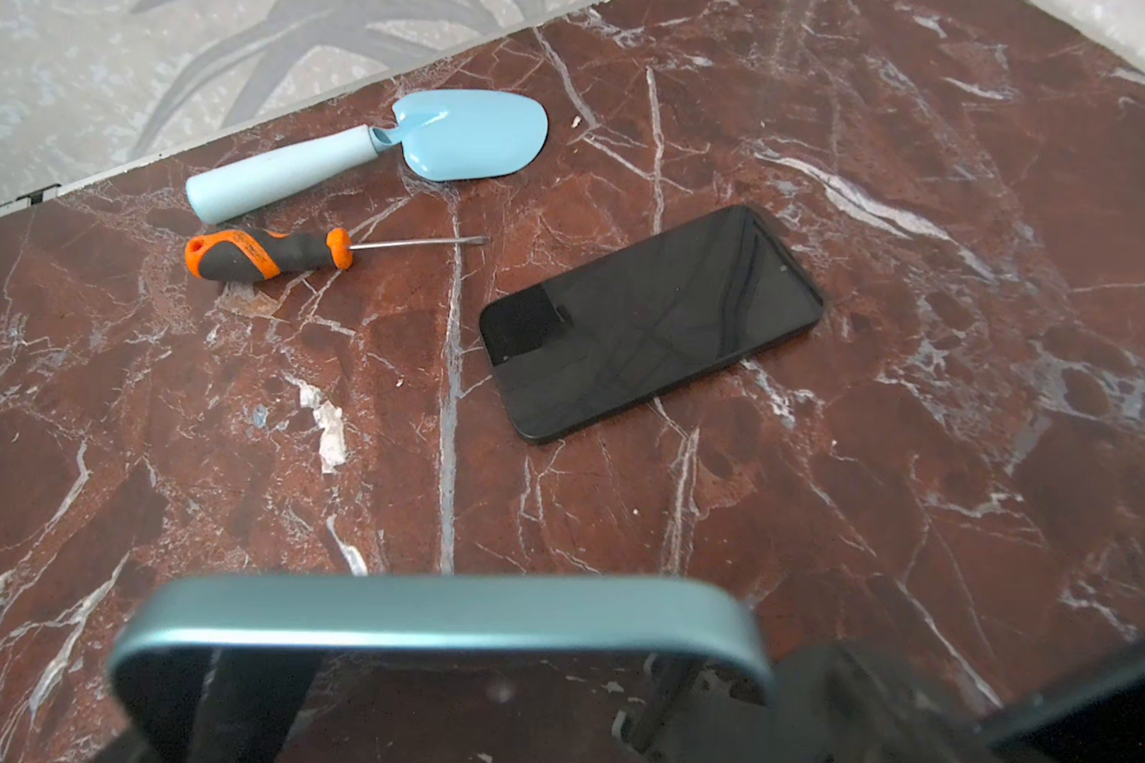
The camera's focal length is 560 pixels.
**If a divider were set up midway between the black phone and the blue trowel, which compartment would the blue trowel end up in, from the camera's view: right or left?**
Left.

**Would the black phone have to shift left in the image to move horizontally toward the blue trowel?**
Yes.

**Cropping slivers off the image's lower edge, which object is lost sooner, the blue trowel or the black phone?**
The black phone.

